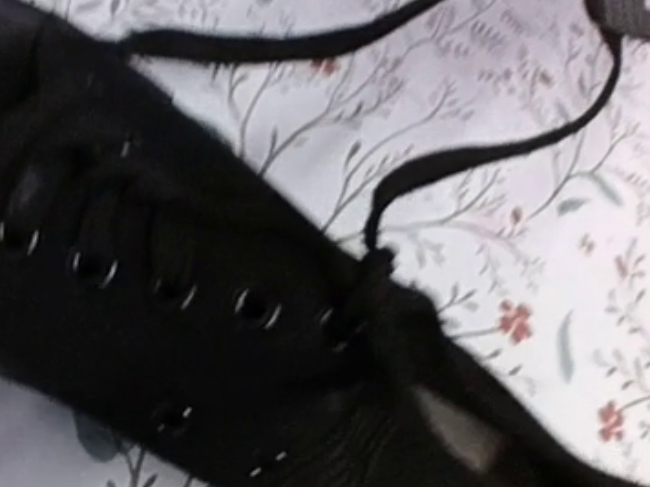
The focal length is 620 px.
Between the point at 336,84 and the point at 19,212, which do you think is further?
the point at 336,84

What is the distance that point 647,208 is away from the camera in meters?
0.310

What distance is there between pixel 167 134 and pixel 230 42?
86 mm

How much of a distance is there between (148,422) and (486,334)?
0.136m

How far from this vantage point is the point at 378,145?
23.0 centimetres

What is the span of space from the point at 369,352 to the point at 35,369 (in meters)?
0.065

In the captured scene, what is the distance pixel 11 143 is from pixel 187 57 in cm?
10.3

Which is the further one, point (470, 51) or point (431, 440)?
point (470, 51)

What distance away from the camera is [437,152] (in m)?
0.244

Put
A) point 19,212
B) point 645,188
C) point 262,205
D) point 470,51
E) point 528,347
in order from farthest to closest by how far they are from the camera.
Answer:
point 645,188 → point 470,51 → point 528,347 → point 262,205 → point 19,212

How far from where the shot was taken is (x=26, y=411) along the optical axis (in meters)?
0.135

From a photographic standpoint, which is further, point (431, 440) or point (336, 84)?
point (336, 84)

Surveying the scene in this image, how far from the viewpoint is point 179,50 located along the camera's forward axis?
0.671ft

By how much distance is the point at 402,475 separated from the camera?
11.7cm

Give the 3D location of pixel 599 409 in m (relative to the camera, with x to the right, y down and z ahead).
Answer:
(0.111, 0.066, 0.228)

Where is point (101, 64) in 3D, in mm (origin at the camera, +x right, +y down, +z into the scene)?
(-55, -45, 143)

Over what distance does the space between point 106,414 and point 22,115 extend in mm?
64

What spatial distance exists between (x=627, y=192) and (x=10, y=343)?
300 millimetres

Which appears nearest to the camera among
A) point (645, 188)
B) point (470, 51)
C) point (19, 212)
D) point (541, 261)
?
point (19, 212)

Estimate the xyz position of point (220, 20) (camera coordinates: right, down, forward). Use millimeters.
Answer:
(-38, -83, 220)

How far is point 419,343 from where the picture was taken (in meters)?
0.128

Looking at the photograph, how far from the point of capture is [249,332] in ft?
0.383

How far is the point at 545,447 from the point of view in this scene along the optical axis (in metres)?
0.143
